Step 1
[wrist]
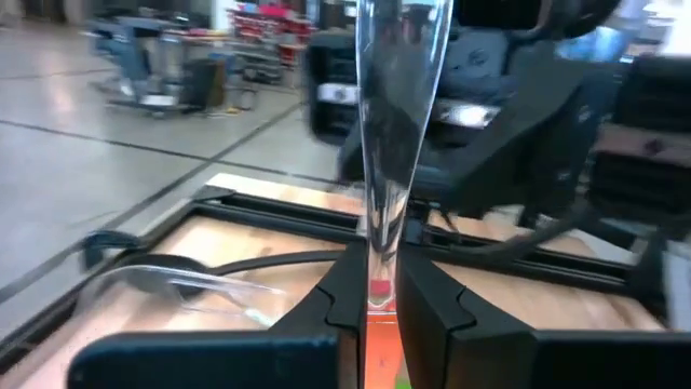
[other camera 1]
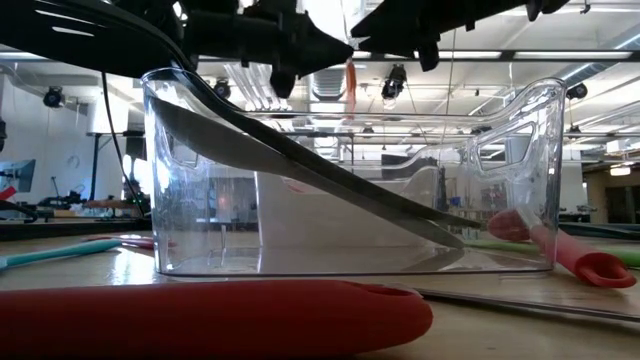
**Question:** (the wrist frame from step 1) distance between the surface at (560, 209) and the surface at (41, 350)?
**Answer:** 446 mm

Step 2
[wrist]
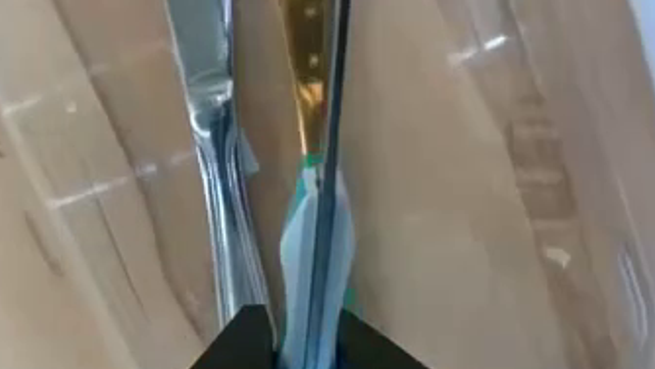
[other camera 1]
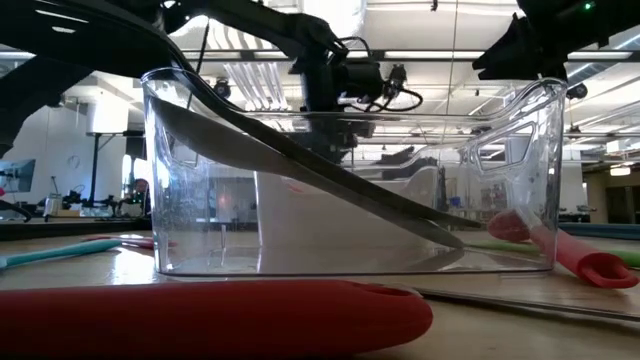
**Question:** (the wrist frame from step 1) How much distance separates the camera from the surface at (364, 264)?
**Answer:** 90 mm

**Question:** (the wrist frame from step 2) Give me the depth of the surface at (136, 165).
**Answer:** 177 mm

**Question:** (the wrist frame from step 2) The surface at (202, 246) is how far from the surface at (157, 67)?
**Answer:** 52 mm

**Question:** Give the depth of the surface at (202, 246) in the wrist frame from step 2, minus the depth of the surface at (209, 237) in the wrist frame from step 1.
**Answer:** -356 mm

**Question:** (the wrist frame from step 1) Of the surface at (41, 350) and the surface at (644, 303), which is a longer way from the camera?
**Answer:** the surface at (644, 303)

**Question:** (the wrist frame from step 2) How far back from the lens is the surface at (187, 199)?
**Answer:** 178 mm

